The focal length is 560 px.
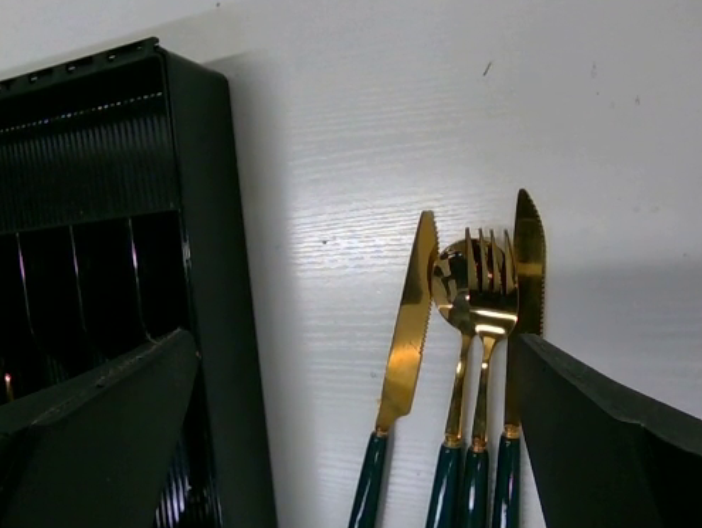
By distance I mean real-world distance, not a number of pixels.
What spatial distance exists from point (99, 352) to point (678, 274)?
316 millimetres

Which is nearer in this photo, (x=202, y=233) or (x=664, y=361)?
(x=664, y=361)

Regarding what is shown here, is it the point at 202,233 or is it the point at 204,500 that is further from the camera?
the point at 204,500

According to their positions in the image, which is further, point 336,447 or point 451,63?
point 336,447

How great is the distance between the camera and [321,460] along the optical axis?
0.306 meters

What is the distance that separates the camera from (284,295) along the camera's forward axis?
307 mm

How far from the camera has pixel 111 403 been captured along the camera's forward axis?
0.105m

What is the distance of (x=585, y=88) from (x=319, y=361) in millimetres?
187

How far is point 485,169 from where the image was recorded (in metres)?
0.261

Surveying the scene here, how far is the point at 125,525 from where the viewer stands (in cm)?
11.1

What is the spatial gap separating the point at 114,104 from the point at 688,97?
300mm

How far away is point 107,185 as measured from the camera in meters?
0.338

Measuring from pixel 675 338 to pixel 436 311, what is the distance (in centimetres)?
10.7

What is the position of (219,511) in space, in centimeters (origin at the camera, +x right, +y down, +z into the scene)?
(-6.4, 12.1, 27.1)

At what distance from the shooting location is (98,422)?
10.0cm

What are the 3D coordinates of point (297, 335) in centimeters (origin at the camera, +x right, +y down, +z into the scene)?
(-2.9, 3.9, 30.6)

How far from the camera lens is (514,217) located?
25.8 cm

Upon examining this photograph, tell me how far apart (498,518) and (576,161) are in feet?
0.563

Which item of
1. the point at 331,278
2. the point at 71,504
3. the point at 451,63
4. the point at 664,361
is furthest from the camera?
the point at 331,278

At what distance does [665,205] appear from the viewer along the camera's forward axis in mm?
233

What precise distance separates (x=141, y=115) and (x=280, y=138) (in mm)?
89

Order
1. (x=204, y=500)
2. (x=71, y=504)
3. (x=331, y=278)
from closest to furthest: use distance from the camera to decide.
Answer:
(x=71, y=504)
(x=331, y=278)
(x=204, y=500)

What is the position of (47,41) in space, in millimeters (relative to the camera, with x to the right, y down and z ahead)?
(-192, -140, 358)
